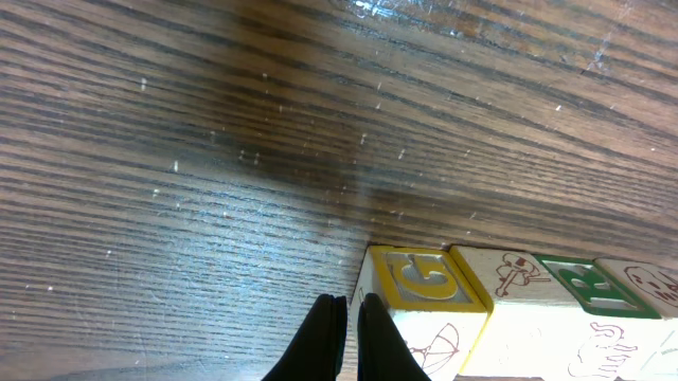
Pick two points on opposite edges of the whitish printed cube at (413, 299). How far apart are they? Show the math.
Actual size ≈ 3.9 cm
Edge pixels: (362, 266), (475, 340)
Apparent size = √((475 - 362)² + (340 - 266)²) = 135 px
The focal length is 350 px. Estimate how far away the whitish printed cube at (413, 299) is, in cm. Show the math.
Depth = focal length × actual size / apparent size = 350 × 3.9 / 135 = 10.1 cm
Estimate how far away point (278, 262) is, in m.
0.12
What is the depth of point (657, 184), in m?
0.12
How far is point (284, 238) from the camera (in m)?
0.11
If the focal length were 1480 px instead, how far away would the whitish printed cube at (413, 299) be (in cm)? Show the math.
Depth = focal length × actual size / apparent size = 1480 × 3.9 / 135 = 42.8 cm
